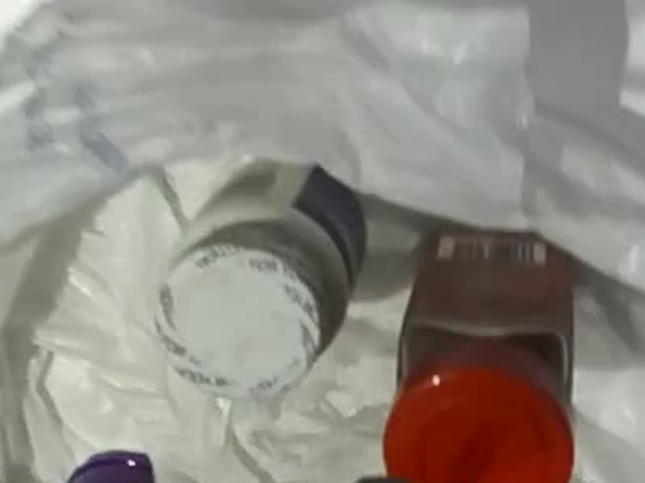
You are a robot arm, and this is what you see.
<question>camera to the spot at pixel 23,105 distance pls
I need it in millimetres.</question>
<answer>It's 296 mm away.</answer>
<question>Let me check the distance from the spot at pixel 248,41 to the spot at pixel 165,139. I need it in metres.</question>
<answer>roughly 0.031 m</answer>
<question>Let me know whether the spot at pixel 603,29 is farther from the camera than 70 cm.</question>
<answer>nope</answer>
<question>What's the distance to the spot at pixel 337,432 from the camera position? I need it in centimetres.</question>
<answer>It's roughly 36.5 cm from the lens.</answer>
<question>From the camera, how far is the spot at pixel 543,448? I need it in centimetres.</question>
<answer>25.8 cm from the camera.</answer>
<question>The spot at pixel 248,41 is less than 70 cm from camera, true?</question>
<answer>yep</answer>
